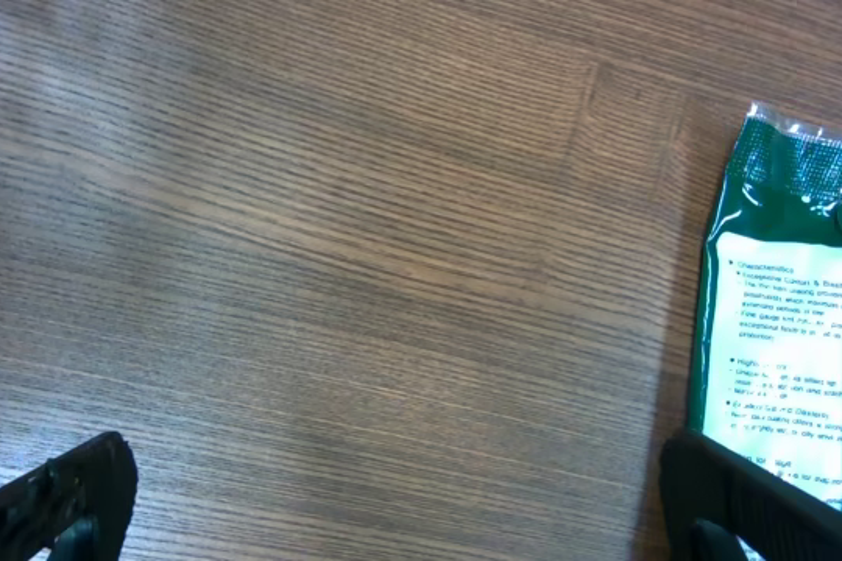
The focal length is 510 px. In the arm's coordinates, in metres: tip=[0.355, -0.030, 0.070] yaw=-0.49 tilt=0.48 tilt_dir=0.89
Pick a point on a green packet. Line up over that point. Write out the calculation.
Green packet: at (794, 376)
Going straight down, the gripper lands at: (372, 381)
Gap right in the picture ≈ 0.149 m
Gap up in the picture ≈ 0.003 m
Picture right, in the arm's axes = (cos(yaw), sin(yaw)) = (cos(-0.49), sin(-0.49)) = (0.882, -0.471)
Picture up, in the arm's axes = (-sin(yaw), cos(yaw)) = (0.471, 0.882)
Move = gap right × picture right + gap up × picture up = 0.149 × (0.882, -0.471) + 0.003 × (0.471, 0.882) = (0.133, -0.068) m
Target = tip + move = (0.355, -0.030) + (0.133, -0.068) = (0.488, -0.098) m
Length of the move = √(0.133² + (-0.068)²) = 0.149 m
Lined up before the move (within 0.02 m)? 0.149 ≥ 0.02, so no
